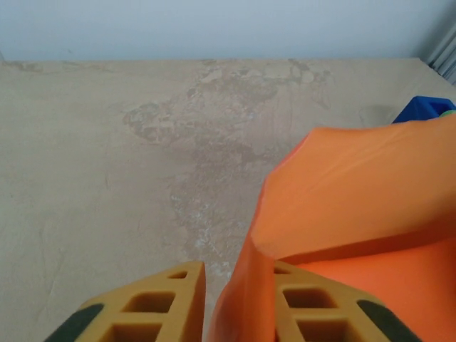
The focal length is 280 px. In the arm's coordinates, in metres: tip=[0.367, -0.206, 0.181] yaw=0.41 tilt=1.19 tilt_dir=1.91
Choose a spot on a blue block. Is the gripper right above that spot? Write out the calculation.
Blue block: at (422, 108)
Going straight down, the gripper lands: below the image
Error right in the image ≈ 0.286 m
Error up in the image ≈ 0.278 m
Image right, in the arm's axes = (cos(yaw), sin(yaw)) = (cos(0.41), sin(0.41)) = (0.917, 0.399)
Image up, in the arm's axes = (-sin(yaw), cos(yaw)) = (-0.399, 0.917)
Move = error right * image right + error up * image up = 0.286 * (0.917, 0.399) + 0.278 * (-0.399, 0.917) = (0.151, 0.369) m
New position = tip + move = (0.367, -0.206) + (0.151, 0.369) = (0.518, 0.163) m
Length of the move = sqrt(0.151^2 + 0.369^2) = 0.399 m
Lined up (within 0.02 m)? 0.399 >= 0.02, so no
